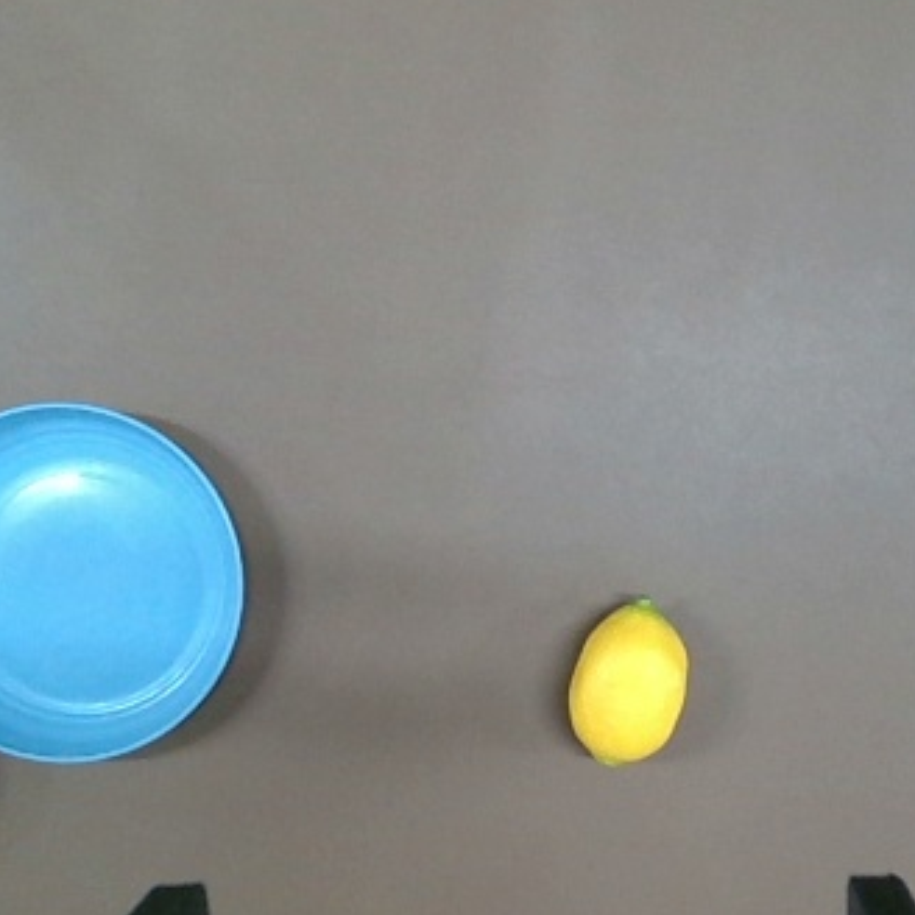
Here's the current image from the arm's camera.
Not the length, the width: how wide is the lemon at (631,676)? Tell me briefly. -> 0.059m or so.
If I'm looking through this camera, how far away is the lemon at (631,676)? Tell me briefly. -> 0.561m, roughly.
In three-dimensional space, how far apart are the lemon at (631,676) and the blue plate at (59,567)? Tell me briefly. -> Close to 0.329m.
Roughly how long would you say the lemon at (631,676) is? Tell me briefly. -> Around 0.087m, longest side.
